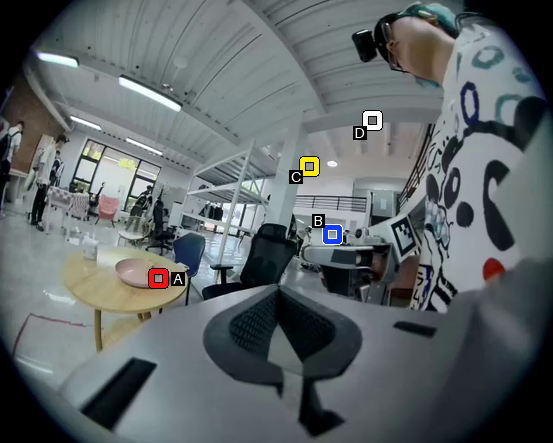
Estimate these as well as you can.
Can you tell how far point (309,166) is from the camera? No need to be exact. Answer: I'd say 8.1 metres.
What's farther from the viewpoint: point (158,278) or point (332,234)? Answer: I'd go with point (332,234).
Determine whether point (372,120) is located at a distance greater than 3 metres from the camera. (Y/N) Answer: N
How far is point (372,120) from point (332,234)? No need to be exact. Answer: ~6.9 metres
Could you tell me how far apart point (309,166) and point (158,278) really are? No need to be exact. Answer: Straight line: 9.1 metres.
